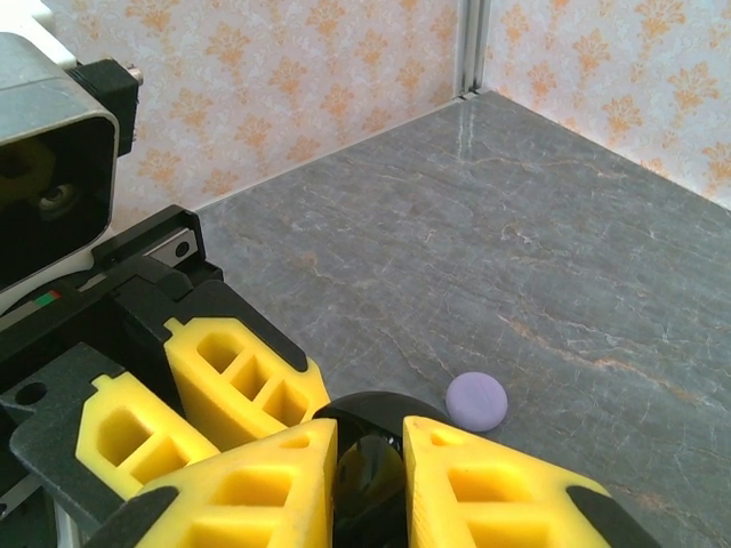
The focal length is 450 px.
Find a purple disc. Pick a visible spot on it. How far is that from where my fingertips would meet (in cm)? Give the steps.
Where the fingertips would meet: at (371, 438), depth ≈ 9.3 cm
Purple disc: at (475, 396), depth ≈ 36.2 cm
Ahead = object depth - fingertip depth = 36.2 - 9.3 = 26.9 cm
Right of the fingertips ≈ 8.5 cm
Down from the fingertips ≈ 6.8 cm
Total distance = sqrt(ahead^2 + right^2 + down^2) = sqrt(26.9^2 + 8.5^2 + 6.8^2) = 29.0 cm
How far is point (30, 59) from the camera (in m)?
0.078
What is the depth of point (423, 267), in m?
0.490
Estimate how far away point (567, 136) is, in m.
0.643
